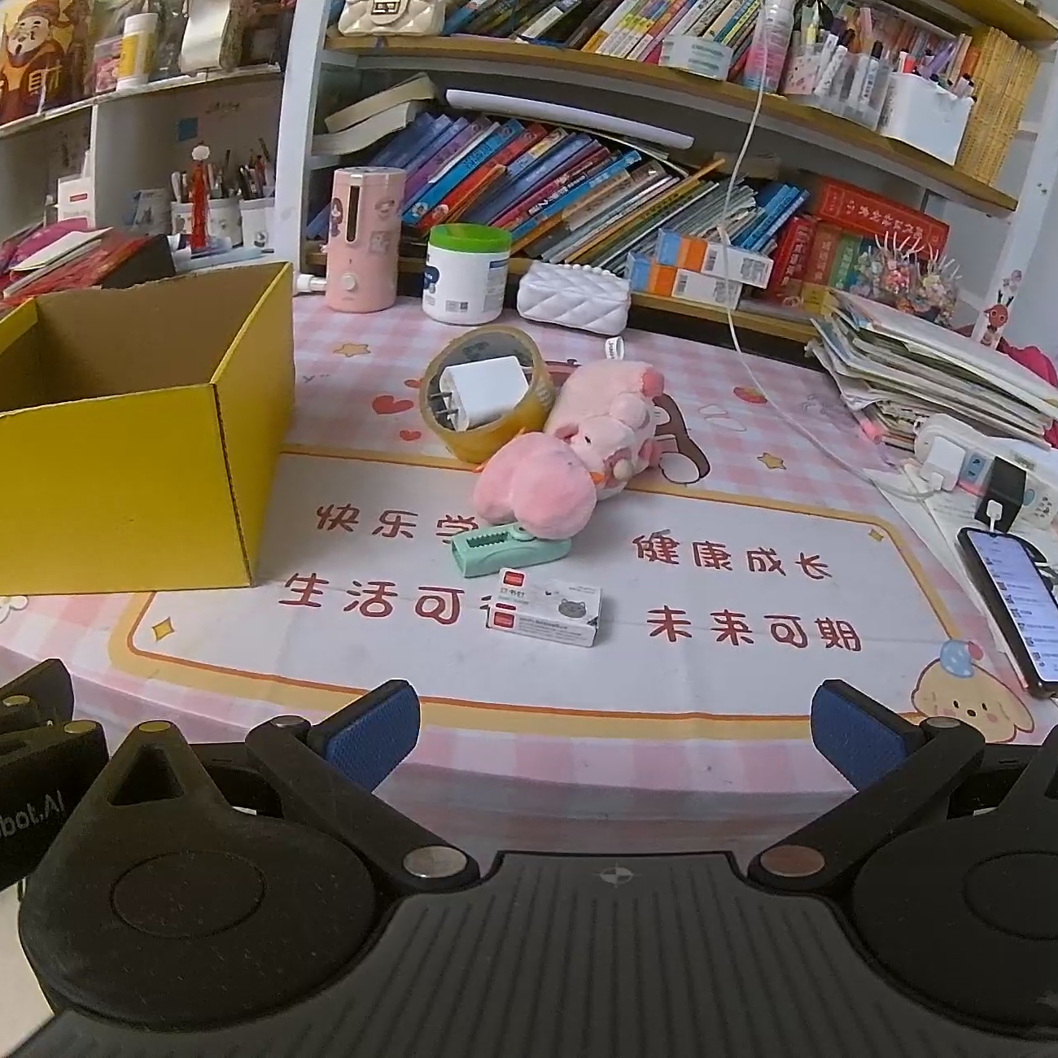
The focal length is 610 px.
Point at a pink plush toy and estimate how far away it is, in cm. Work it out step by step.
Pixel: (600, 417)
Endpoints: (576, 369), (653, 464)
Apparent size = √((653 − 576)² + (464 − 369)²) = 122 px
Physical size ≈ 8.4 cm
Distance from the camera = focal length × physical size / apparent size = 610 × 8.4 / 122 = 42.0 cm
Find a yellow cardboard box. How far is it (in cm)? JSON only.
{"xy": [138, 409], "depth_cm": 19.9}
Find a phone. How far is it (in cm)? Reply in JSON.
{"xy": [1033, 626], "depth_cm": 35.9}
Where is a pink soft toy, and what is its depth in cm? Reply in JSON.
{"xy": [536, 483], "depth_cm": 31.8}
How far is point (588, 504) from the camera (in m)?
0.32
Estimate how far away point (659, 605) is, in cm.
33.7
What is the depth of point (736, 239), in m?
0.72
